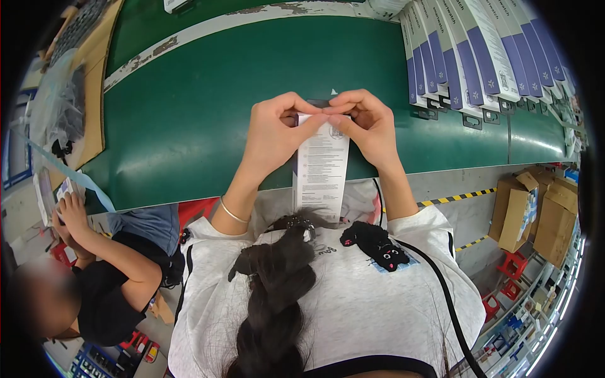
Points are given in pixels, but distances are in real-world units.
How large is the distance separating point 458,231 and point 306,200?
1.632 metres

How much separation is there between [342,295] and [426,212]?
25.4cm

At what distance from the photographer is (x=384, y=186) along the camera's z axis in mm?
289

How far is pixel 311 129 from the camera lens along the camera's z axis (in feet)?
0.719

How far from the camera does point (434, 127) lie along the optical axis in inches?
11.16

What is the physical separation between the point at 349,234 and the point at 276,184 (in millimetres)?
140

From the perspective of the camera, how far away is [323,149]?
0.255 m

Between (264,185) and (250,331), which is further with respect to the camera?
(264,185)

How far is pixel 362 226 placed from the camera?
0.249 metres

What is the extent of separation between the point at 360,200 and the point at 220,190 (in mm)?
282

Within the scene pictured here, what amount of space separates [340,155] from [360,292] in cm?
17.8

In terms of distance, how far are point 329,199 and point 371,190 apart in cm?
20.0

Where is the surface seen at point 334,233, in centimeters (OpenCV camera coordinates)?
(4.9, 5.2, 25.3)

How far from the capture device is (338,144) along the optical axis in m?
0.253

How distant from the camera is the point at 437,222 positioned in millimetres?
299

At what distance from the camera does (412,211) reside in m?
0.291

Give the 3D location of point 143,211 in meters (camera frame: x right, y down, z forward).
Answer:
(-0.524, 0.058, 0.501)

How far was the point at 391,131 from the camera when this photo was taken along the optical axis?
215 mm

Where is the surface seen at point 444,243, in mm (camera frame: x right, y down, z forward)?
(245, 82, 246)
